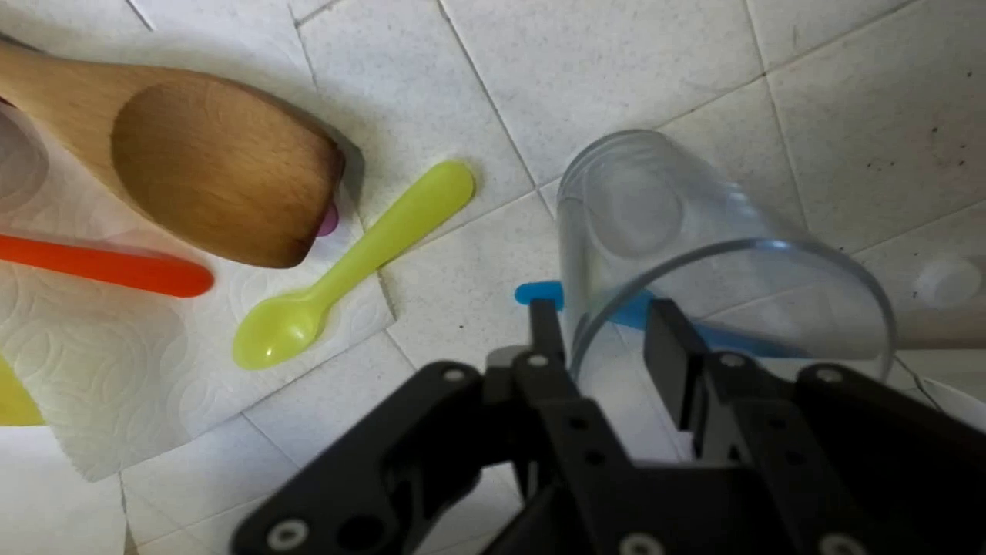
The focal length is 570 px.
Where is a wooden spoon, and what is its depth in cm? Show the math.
Pixel: (217, 160)
Endpoints: (130, 205), (186, 71)
Apparent span = sqrt((186 - 130)**2 + (205 - 71)**2) = 145 px
True span ~ 5.8 cm
Distance = focal length * true span / apparent span = 570 * 5.8 / 145 = 22.8 cm
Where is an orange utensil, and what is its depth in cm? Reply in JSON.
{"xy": [155, 272], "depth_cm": 27.2}
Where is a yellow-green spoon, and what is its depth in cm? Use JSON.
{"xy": [282, 326], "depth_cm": 29.1}
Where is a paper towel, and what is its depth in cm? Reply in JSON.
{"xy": [114, 349], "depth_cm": 27.6}
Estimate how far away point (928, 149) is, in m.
0.262
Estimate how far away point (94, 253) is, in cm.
25.6
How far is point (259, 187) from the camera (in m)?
0.240
